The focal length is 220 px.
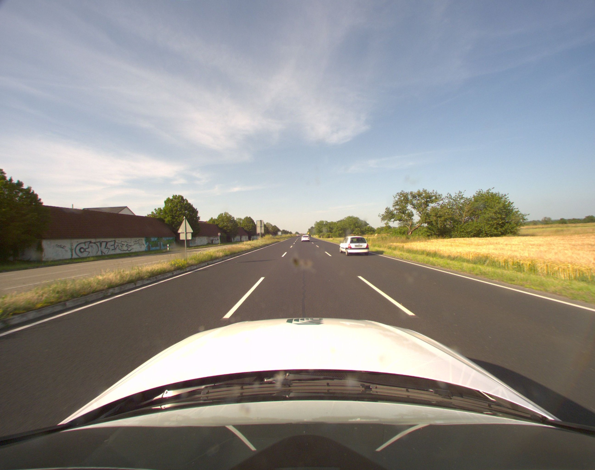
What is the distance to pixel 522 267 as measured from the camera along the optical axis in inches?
387

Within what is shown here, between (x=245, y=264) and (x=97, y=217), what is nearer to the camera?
(x=245, y=264)

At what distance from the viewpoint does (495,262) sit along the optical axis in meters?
11.2

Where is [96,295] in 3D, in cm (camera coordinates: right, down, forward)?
(-524, 156, 570)

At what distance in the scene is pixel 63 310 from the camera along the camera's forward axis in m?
4.88

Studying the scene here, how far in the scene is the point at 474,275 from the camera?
782 cm

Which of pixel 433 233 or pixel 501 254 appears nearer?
pixel 501 254

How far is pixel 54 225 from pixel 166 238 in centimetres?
1919

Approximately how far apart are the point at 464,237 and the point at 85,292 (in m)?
40.4

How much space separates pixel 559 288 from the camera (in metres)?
5.55

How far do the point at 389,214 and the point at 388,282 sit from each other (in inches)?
1385

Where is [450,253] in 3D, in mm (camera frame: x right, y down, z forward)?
(10173, 1314, 15228)

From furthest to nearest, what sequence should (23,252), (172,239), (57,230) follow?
(172,239)
(57,230)
(23,252)

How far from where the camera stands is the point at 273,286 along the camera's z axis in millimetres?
6737

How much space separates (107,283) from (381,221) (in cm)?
4056

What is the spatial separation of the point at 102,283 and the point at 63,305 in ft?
4.52

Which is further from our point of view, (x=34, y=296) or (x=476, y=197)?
(x=476, y=197)

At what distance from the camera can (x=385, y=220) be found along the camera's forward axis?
4084cm

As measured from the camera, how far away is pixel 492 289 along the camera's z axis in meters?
5.97

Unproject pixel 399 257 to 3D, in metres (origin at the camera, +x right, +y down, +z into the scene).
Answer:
(6.16, 1.46, 13.97)

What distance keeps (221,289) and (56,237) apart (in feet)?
105

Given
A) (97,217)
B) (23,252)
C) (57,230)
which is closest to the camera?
(23,252)

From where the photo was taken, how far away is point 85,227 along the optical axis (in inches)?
1173
